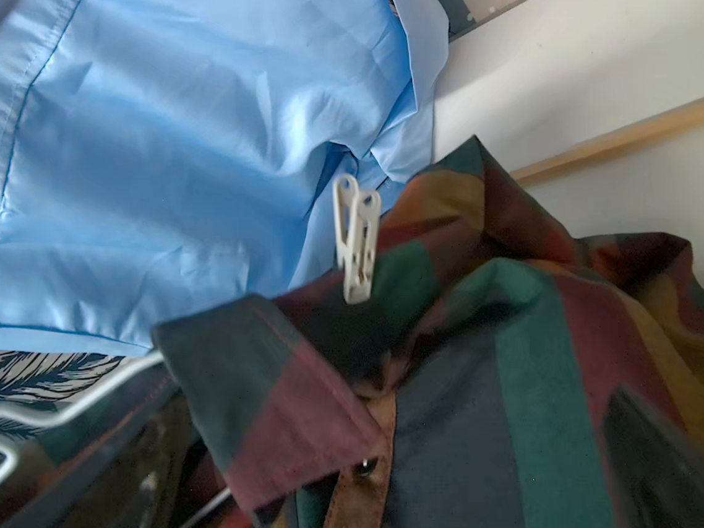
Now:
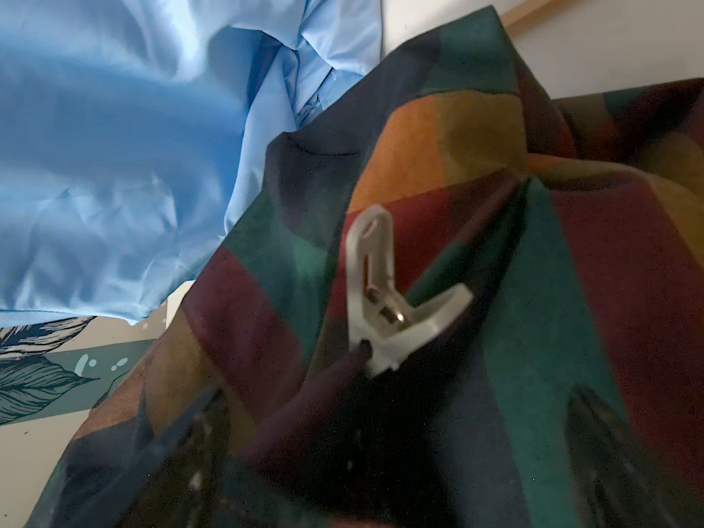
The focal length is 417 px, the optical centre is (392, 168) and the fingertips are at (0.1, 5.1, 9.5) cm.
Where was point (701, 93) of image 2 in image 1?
[683, 249]
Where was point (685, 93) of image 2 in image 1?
[669, 247]
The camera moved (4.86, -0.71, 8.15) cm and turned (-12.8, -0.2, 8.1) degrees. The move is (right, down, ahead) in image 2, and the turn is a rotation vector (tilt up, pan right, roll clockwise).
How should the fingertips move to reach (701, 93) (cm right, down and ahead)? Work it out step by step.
Match in image 1: (683, 249)
Lens distortion: small, but non-square pixels can throw off triangulation
Depth by eye ≈ 21.0 cm
Right of the camera ≈ 15.6 cm
Down from the camera ≈ -3.5 cm
Offset = (right, down, depth) - fingertips = (15.6, -3.5, 21.0) - (0.1, 5.1, 9.5) = (15.5, -8.6, 11.5) cm
Would the fingertips close on that exact spot? no
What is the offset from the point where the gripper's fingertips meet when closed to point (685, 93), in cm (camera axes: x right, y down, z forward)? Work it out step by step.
Match in image 1: (669, 247)
Lens distortion: small, but non-square pixels can throw off triangulation
Depth by eye ≈ 21.6 cm
Right of the camera ≈ 15.2 cm
Down from the camera ≈ -3.6 cm
Offset = (right, down, depth) - fingertips = (15.2, -3.6, 21.6) - (0.1, 5.1, 9.5) = (15.1, -8.7, 12.1) cm
Would the fingertips close on that exact spot? no
